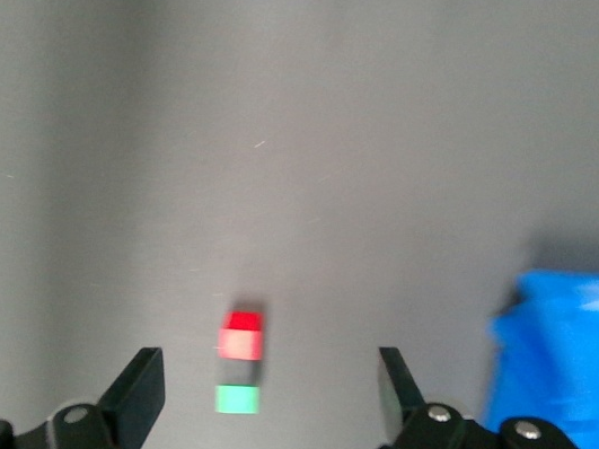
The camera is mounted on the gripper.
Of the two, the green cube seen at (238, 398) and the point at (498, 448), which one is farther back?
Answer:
It's the green cube seen at (238, 398).
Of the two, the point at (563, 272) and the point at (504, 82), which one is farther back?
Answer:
It's the point at (563, 272).
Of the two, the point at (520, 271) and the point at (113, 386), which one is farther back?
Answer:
It's the point at (520, 271).
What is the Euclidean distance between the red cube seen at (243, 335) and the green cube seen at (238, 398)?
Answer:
~9 centimeters
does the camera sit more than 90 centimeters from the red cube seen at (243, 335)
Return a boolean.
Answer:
False
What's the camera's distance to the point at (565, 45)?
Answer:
I'd estimate 40 centimeters.
